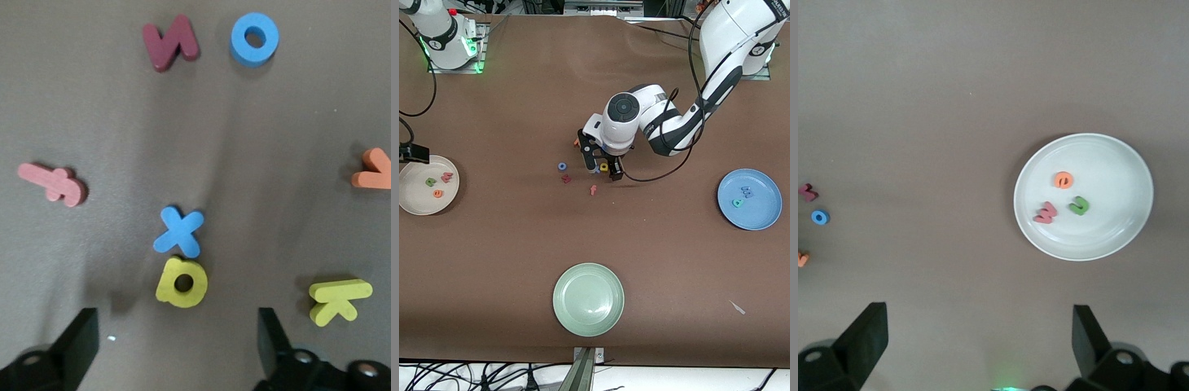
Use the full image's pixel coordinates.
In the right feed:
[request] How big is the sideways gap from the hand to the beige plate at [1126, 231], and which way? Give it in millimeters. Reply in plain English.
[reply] I need to move sideways to line up with the beige plate at [1126, 231], and the move is 200 mm right.
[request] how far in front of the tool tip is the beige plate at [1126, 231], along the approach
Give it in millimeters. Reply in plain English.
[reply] Measured along the approach axis, the fingertips are short of the beige plate at [1126, 231] by 309 mm.
